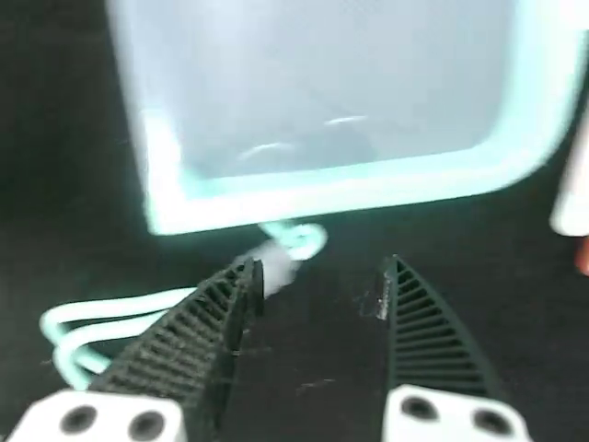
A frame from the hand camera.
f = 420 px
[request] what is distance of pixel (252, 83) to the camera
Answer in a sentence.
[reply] Along the camera's viewing axis, pixel (252, 83) is 141 millimetres out.
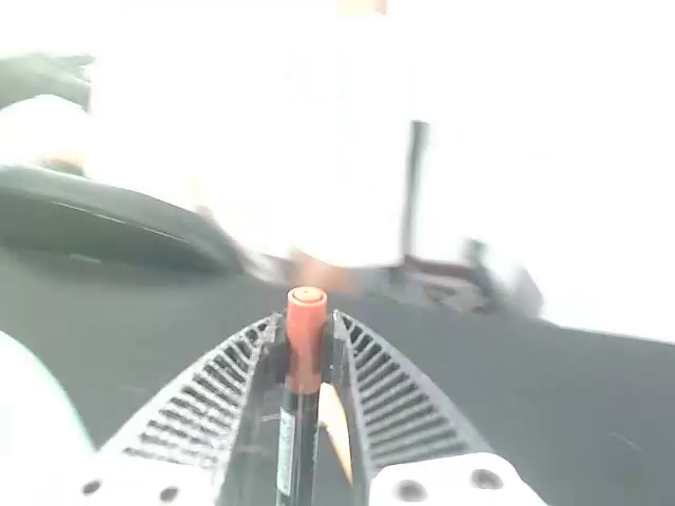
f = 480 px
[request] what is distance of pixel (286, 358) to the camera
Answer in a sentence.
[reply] Along the camera's viewing axis, pixel (286, 358) is 124 millimetres out.
